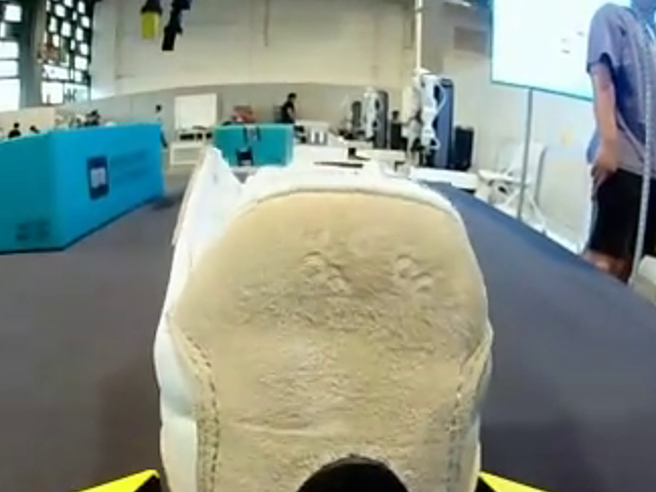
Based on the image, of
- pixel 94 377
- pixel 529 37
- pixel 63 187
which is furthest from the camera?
pixel 529 37

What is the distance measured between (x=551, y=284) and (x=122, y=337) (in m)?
0.382

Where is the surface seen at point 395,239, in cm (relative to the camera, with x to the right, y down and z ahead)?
(1.1, -0.1, 6.8)

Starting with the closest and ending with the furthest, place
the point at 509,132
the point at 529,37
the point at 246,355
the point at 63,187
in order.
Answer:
the point at 246,355 < the point at 63,187 < the point at 529,37 < the point at 509,132

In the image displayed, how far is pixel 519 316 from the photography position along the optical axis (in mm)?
307

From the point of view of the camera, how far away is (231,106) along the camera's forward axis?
5878 mm

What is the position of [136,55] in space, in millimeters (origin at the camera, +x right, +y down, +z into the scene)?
(-2965, -3154, 5883)

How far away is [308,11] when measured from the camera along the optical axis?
5741 mm

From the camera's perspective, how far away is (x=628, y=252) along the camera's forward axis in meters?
1.333

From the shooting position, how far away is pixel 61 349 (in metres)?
0.228

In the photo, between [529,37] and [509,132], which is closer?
[529,37]

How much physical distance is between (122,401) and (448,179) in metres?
3.993

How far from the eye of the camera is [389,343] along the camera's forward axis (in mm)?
67

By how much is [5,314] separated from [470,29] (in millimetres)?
5911

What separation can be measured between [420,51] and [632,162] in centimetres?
438.6

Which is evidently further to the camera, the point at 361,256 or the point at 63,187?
the point at 63,187

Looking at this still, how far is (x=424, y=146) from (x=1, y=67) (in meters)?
6.180

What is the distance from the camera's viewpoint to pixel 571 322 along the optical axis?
0.986 feet

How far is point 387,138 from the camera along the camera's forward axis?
5556 millimetres

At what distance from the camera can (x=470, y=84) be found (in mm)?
4805

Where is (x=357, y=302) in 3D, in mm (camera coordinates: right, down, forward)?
(5, 9, 67)

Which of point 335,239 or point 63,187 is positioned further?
point 63,187

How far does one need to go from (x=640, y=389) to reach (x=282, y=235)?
267mm
